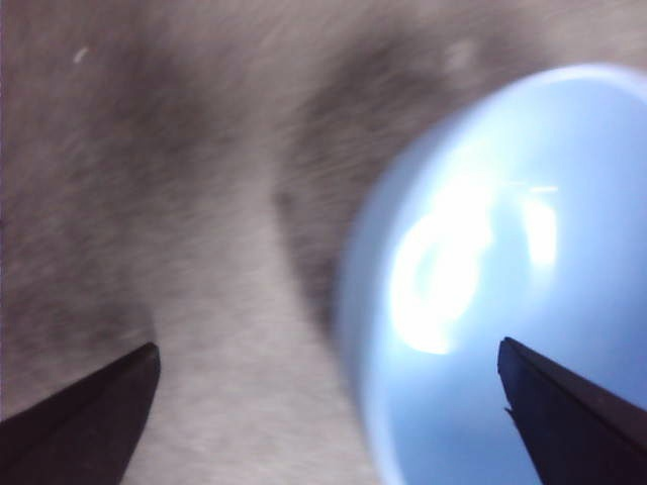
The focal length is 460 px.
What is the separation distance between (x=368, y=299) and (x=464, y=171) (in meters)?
0.07

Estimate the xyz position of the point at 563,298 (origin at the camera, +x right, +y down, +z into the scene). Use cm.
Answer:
(8.4, 2.0, 16.7)

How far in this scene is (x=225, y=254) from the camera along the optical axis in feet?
0.44

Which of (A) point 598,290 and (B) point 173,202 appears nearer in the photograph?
(B) point 173,202

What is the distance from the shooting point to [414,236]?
15.0cm

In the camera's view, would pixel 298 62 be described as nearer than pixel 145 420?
No

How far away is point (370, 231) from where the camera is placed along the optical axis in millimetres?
128

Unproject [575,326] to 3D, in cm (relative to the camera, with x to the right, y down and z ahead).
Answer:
(8.7, 3.0, 16.5)

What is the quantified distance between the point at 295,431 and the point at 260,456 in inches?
0.52

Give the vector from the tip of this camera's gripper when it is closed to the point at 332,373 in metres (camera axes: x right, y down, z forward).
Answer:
(-0.001, 0.015, 0.032)

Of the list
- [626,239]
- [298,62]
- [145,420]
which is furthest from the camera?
[626,239]

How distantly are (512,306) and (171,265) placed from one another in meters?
0.12

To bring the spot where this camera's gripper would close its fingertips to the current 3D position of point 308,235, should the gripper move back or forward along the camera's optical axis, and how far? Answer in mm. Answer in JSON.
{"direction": "forward", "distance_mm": 22}

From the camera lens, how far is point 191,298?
0.13 meters

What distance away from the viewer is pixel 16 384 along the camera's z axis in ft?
0.39

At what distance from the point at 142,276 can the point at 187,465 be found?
60 mm

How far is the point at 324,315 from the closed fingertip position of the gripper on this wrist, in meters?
0.03

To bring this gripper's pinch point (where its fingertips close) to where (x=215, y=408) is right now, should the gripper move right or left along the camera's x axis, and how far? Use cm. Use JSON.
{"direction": "left", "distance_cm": 3.6}

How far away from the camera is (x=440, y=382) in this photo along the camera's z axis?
158 mm

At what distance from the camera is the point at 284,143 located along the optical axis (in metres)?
0.14

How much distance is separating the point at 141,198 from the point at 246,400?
0.07m

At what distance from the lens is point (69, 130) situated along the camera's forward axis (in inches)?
4.52

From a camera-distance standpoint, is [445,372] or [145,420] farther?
[445,372]

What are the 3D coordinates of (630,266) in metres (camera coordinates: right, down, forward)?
(0.103, 0.008, 0.160)

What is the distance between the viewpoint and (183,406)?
13.6cm

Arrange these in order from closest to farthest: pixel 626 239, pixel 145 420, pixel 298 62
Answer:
1. pixel 145 420
2. pixel 298 62
3. pixel 626 239

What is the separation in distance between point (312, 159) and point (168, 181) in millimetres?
43
